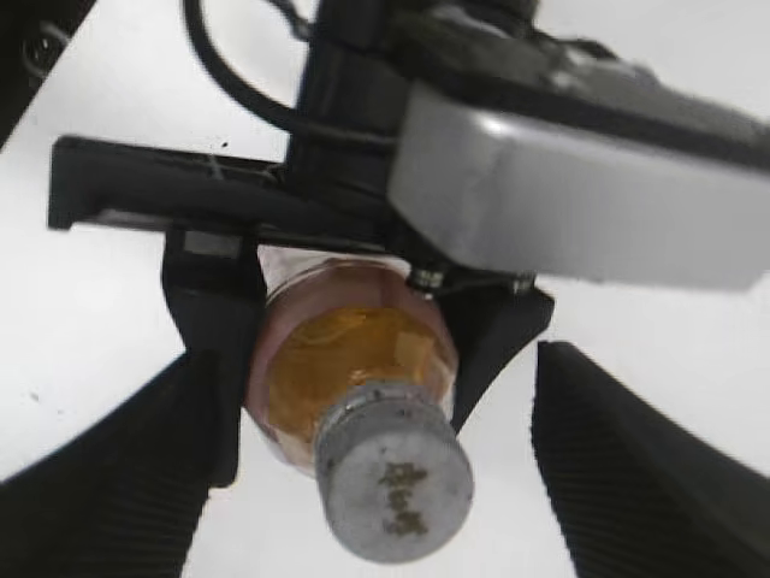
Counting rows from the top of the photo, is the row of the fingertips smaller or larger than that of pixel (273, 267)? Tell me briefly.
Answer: The row number is larger for the fingertips.
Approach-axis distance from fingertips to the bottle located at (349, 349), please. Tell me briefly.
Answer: The approach-axis offset between the TCP and the bottle located at (349, 349) is 0.9in.
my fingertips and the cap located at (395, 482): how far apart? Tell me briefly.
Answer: The straight-line distance between the gripper tips and the cap located at (395, 482) is 0.7in.
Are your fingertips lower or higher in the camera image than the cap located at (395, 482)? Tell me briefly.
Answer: The fingertips are higher in the camera image.
